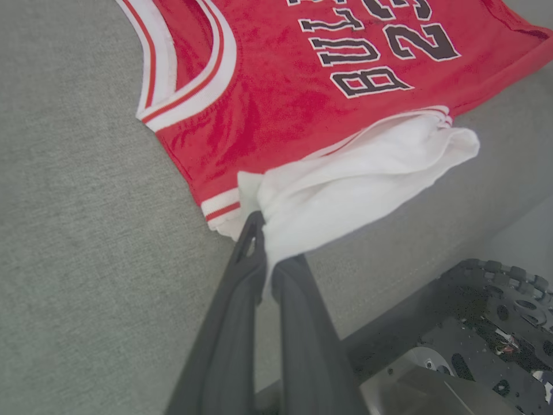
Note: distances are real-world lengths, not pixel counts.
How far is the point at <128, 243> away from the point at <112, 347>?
It comes to 0.059 m.
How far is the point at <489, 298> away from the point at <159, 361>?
It comes to 0.558 m.
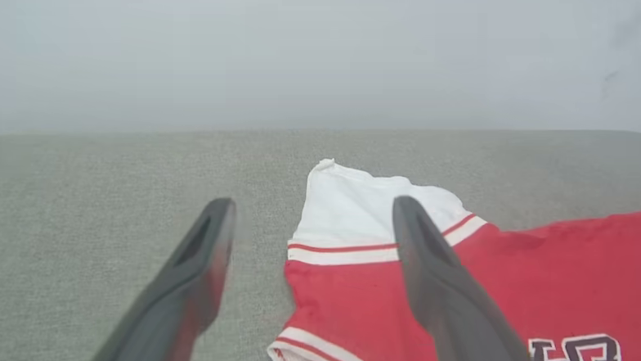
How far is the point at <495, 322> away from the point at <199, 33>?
It comes to 0.591 m.
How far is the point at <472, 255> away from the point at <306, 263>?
It comes to 0.132 m.
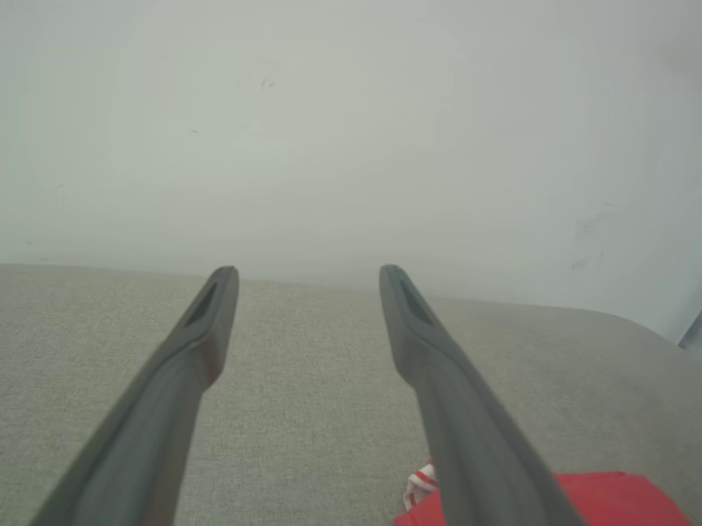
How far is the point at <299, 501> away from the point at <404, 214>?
It comes to 0.557 m.
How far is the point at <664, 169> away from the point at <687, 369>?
It comes to 0.504 m.
